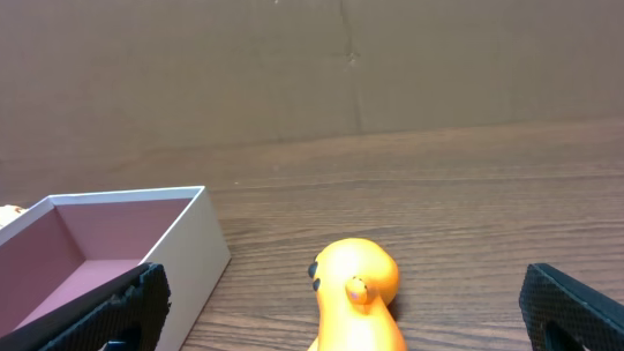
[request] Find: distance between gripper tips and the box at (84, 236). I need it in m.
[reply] Estimated at 0.424 m.
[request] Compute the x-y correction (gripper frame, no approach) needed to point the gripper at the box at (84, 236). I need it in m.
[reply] The in-plane displacement from the gripper axis to the box at (84, 236) amounts to 0.281 m left and 0.185 m down.
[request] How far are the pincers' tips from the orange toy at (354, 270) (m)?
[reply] About 0.191 m from the orange toy at (354, 270).
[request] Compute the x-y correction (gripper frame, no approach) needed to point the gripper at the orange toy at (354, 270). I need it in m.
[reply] Move the gripper 0.011 m right and 0.126 m down.
